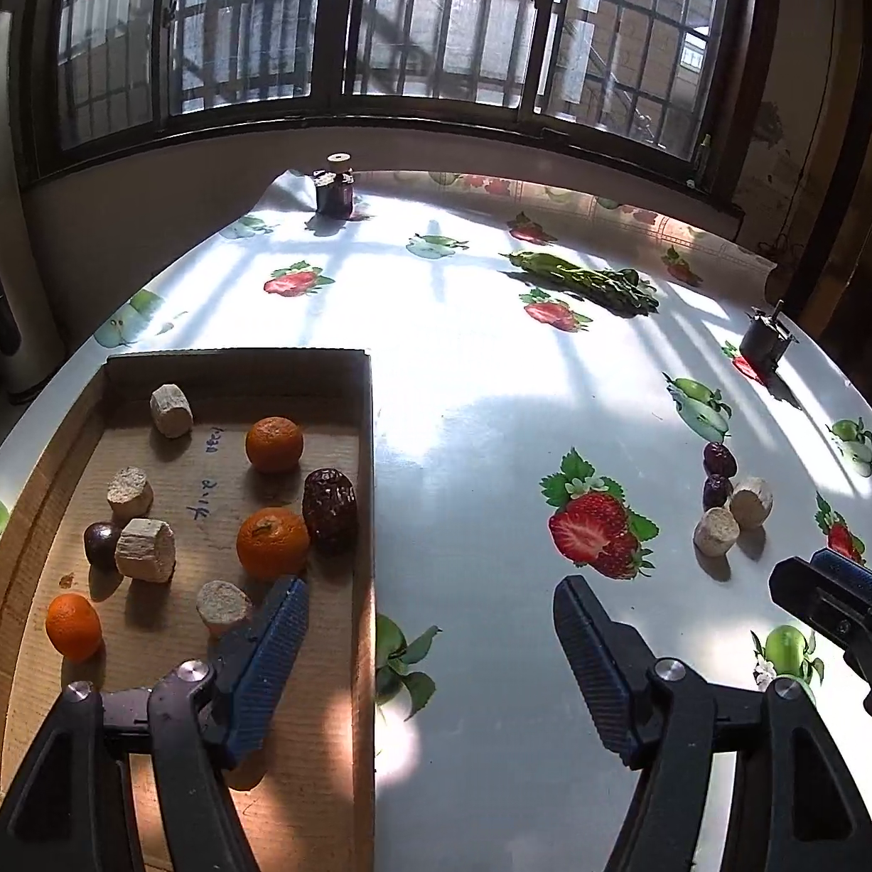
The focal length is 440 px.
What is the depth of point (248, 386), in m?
0.276
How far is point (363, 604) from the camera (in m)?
0.173
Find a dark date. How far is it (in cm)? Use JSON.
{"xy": [329, 492], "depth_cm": 21.0}
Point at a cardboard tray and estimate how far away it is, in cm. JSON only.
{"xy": [310, 816], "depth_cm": 13.0}
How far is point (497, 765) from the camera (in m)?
0.155
